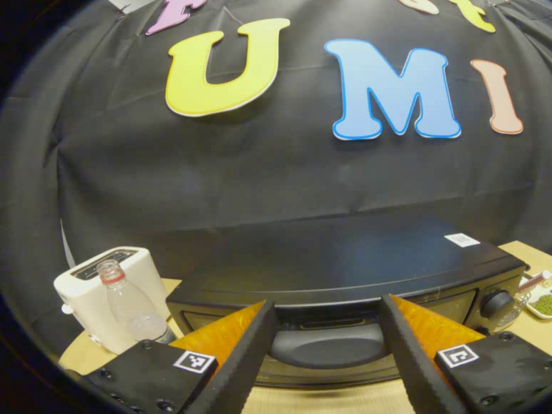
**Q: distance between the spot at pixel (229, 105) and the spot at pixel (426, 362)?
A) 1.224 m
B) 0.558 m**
B

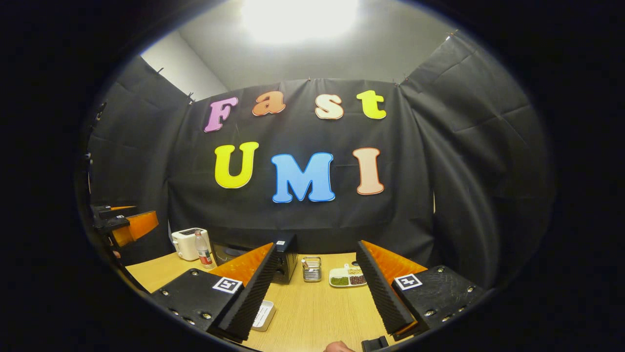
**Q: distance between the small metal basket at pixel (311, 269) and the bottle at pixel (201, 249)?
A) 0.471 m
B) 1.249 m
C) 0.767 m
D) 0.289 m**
A

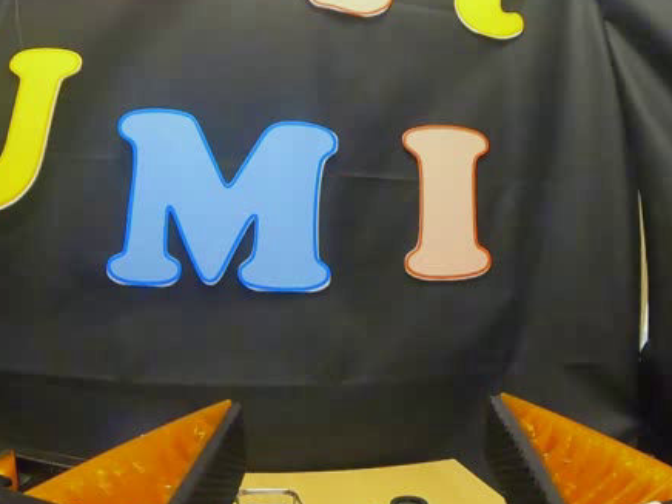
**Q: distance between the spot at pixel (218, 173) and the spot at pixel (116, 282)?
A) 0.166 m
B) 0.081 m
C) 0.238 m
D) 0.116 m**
C

